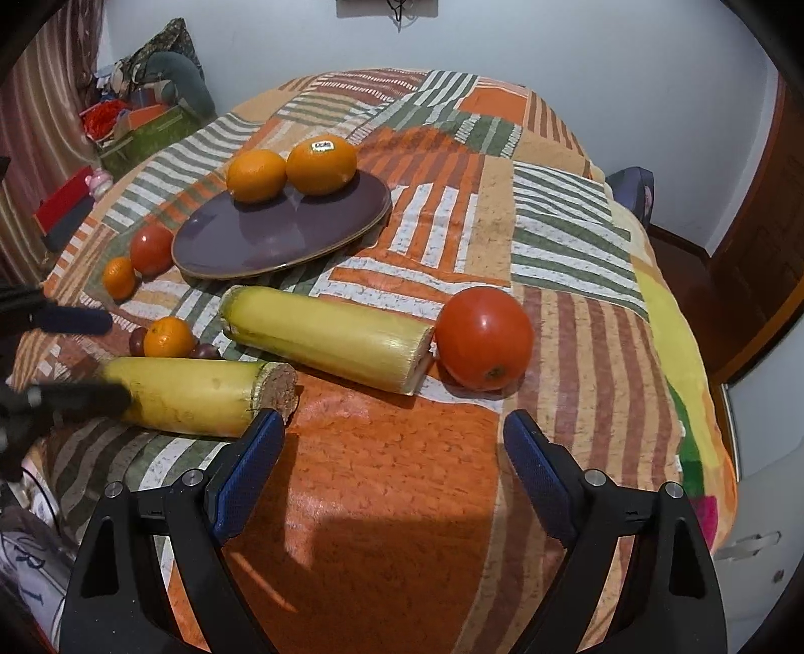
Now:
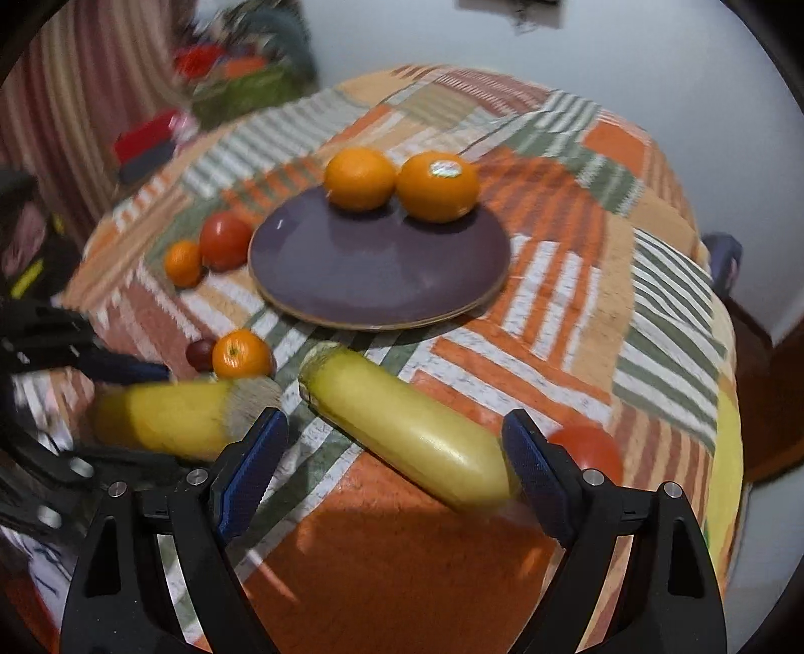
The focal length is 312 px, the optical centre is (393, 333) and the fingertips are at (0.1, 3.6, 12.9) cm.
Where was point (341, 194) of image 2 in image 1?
[243, 190]
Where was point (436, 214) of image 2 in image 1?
[323, 185]
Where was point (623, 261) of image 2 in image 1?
[503, 185]
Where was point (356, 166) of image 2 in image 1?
[250, 163]
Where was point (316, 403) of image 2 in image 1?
[237, 331]
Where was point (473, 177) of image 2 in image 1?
[350, 149]
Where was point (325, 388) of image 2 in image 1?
[241, 312]
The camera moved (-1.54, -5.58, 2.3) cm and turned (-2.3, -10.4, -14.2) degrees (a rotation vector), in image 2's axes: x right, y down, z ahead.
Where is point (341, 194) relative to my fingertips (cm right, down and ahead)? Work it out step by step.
Same point in image 1: (243, 190)
Lens distortion: too large to triangulate
Depth by eye ≈ 23.0 cm
Right of the camera ≈ -4.1 cm
Down from the camera ≈ -11.2 cm
Offset = (right, down, depth) - fingertips = (-4.1, -11.2, 23.0) - (0.1, 3.6, 12.9) = (-4.2, -14.8, 10.1) cm
Between the fingers? no
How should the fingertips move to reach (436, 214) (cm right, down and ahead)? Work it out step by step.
Same point in image 1: (323, 185)
Lens distortion: too large to triangulate
Depth by eye ≈ 22.3 cm
Right of the camera ≈ 3.3 cm
Down from the camera ≈ -9.1 cm
Offset = (right, down, depth) - fingertips = (3.3, -9.1, 22.3) - (0.1, 3.6, 12.9) = (3.2, -12.7, 9.4) cm
Between the fingers? no
